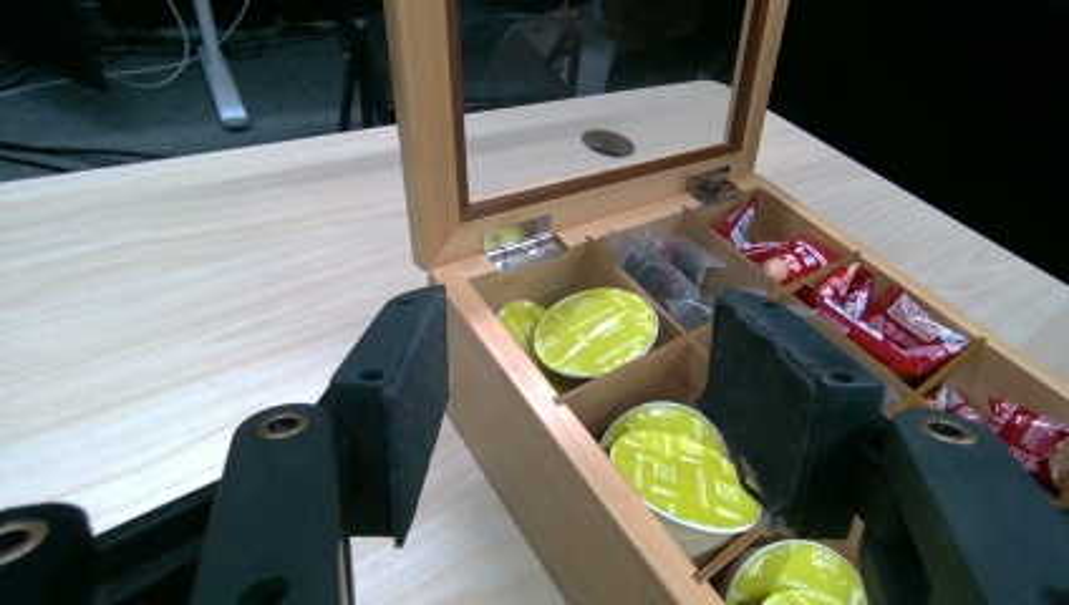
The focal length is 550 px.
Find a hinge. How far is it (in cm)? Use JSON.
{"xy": [520, 245], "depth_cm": 25.2}
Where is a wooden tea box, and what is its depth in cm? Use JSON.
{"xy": [543, 180], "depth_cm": 26.1}
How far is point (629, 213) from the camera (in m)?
0.29
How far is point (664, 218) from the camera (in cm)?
28.9
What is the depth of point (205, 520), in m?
0.07
